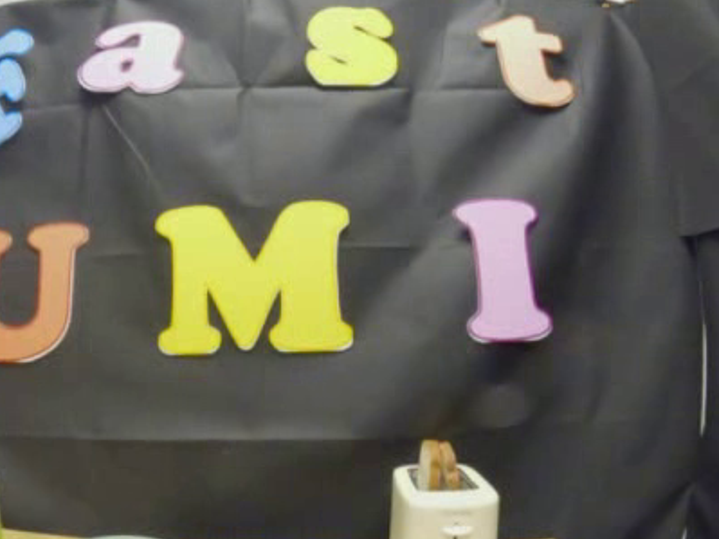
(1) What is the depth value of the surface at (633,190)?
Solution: approx. 1163 mm
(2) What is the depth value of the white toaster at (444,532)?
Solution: approx. 637 mm
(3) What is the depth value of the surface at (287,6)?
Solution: approx. 1212 mm
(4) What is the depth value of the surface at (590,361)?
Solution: approx. 1083 mm
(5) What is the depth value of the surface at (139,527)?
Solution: approx. 903 mm
